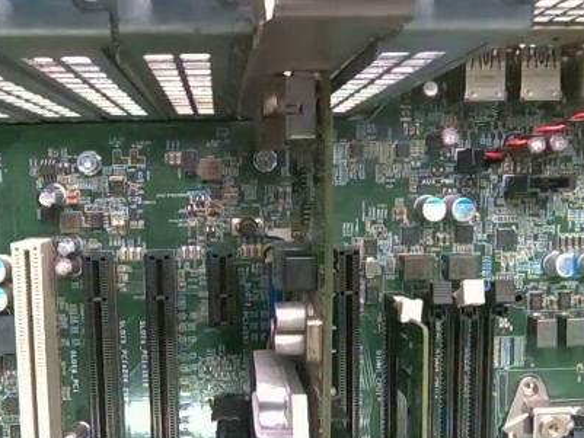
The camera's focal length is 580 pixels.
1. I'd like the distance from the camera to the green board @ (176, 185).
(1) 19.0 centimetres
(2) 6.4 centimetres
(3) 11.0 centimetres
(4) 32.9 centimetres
(1)
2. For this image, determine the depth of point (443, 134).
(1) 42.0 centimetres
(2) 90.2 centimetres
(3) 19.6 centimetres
(3)
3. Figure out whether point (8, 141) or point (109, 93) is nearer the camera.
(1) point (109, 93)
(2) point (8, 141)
(1)
